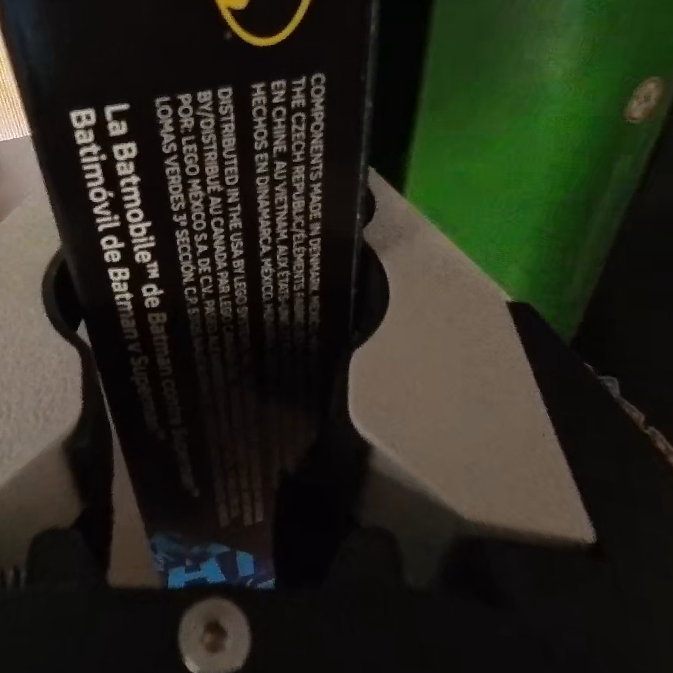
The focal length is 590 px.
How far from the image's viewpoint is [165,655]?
0.171ft

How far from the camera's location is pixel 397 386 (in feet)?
0.27

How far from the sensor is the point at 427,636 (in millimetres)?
57

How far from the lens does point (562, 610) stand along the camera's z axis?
0.215 ft

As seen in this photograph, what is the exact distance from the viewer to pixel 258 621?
0.182 ft

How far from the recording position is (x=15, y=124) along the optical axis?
480 millimetres

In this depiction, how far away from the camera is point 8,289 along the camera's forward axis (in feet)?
0.28
